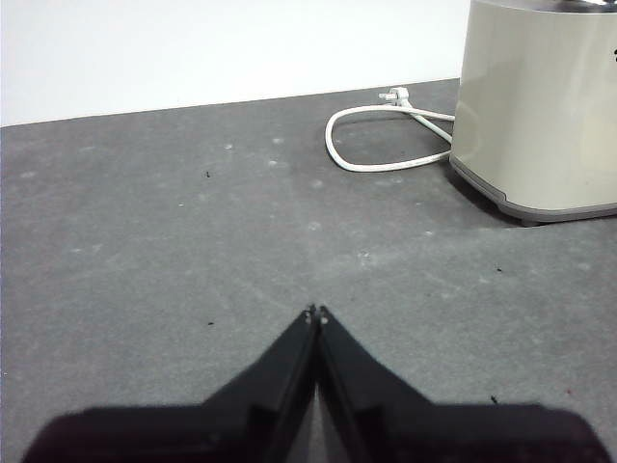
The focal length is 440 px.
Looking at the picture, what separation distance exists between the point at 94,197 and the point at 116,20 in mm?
331

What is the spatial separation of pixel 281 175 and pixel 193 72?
1.076 ft

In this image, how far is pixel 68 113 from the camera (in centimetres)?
69.8

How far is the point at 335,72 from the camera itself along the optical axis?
30.09 inches

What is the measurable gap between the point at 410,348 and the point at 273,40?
59.5 cm

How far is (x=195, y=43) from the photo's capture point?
0.688 m

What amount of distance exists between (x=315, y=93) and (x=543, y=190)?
0.502m

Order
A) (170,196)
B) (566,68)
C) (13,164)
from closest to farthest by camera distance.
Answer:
(566,68) → (170,196) → (13,164)

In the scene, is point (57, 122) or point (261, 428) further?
point (57, 122)

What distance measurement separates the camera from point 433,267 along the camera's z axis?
13.56 inches

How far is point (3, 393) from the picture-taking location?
262 millimetres

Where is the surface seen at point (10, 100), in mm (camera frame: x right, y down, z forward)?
(-465, -200, 667)

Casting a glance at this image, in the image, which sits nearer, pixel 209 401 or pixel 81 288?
pixel 209 401

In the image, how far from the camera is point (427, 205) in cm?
42.4

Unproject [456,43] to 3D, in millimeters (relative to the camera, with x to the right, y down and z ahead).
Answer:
(253, -338, 789)

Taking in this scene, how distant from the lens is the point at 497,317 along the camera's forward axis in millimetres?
296

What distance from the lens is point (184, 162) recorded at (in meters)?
0.538
